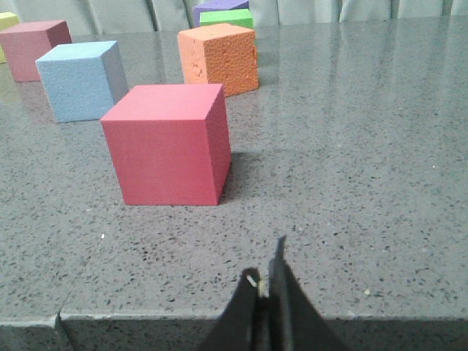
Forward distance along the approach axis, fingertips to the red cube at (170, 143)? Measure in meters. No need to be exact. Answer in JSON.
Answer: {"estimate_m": 0.13}
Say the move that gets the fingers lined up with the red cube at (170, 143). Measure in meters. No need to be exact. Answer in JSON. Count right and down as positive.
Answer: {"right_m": -0.06, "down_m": -0.01}
